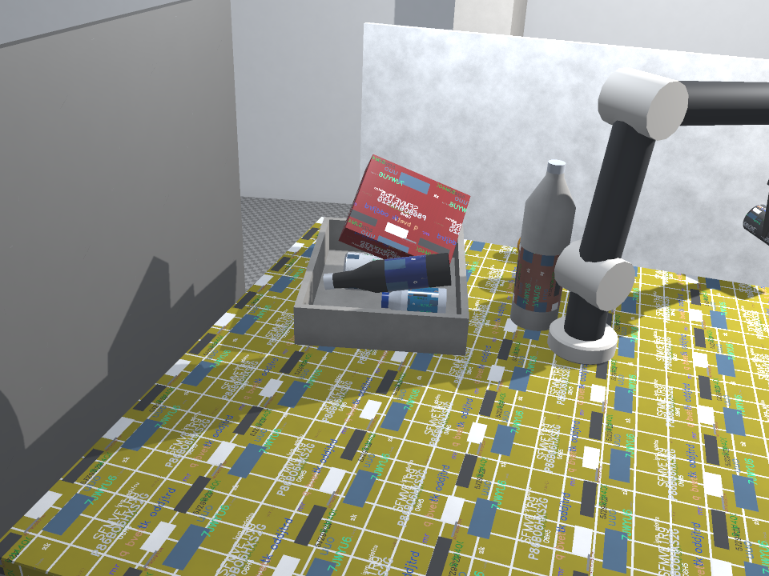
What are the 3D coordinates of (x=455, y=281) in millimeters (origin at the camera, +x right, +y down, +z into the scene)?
(145, -14, 1597)

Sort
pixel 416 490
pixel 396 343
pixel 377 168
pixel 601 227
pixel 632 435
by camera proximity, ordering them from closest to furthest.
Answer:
pixel 416 490, pixel 632 435, pixel 601 227, pixel 396 343, pixel 377 168

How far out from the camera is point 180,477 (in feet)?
3.476

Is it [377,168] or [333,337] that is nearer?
[333,337]

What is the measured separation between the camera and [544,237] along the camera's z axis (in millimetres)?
1352

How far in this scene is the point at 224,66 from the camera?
173.9 centimetres

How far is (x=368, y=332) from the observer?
4.415ft

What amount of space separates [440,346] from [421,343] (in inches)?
1.33

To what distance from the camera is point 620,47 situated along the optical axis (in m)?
1.817

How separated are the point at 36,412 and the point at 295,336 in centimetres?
45.5

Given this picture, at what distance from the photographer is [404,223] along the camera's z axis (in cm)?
146.8

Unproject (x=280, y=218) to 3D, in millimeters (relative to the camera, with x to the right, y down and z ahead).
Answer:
(-519, -347, 3893)

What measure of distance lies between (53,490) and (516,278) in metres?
0.842

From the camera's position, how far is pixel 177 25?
1528mm

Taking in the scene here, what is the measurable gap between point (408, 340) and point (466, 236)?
85.2 cm

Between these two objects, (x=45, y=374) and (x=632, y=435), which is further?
(x=45, y=374)

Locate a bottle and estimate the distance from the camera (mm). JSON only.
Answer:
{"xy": [416, 300], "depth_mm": 1424}

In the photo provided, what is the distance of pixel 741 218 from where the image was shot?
190.9 centimetres
